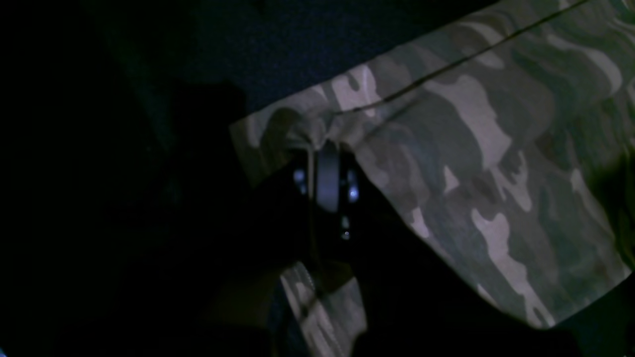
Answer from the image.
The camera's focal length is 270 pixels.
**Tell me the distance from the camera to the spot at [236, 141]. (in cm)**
16.6 centimetres.

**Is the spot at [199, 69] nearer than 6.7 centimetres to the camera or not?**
Nope.

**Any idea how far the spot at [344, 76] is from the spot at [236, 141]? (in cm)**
7.7 centimetres.

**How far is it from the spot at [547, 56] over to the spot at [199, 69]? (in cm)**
21.5 centimetres.

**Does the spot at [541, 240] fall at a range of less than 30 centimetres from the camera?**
Yep.

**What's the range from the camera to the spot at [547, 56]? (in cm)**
16.4 centimetres.

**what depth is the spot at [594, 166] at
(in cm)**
17.1 centimetres.

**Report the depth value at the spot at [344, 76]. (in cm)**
16.4 centimetres.

